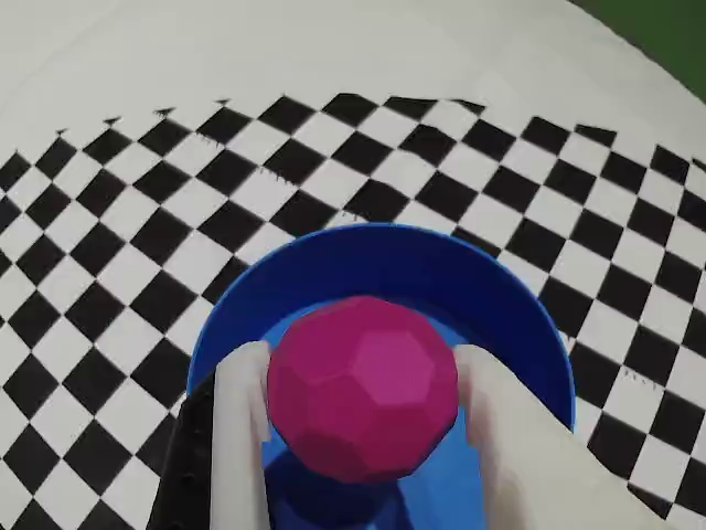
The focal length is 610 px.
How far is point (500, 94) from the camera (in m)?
0.281
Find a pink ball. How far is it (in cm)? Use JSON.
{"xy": [364, 387], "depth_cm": 10.1}
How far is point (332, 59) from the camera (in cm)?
28.6
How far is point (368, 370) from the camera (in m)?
0.103
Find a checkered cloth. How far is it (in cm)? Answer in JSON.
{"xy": [134, 215], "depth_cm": 22.2}
